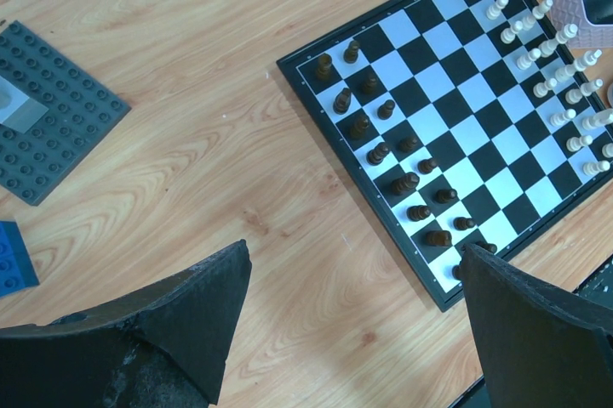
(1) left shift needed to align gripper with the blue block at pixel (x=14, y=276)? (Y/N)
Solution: Y
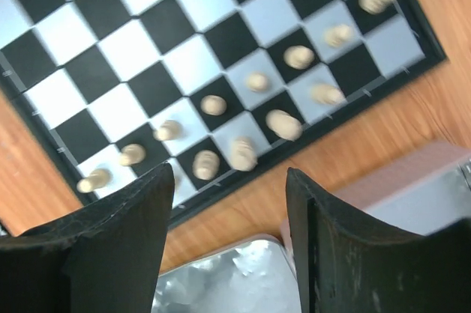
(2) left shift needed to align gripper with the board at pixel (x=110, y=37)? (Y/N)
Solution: Y
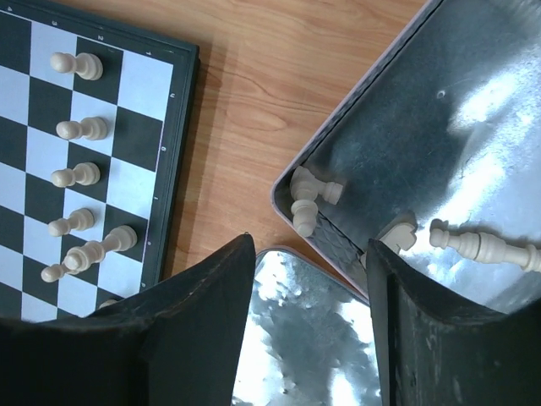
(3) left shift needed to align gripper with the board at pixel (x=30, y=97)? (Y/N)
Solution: Y
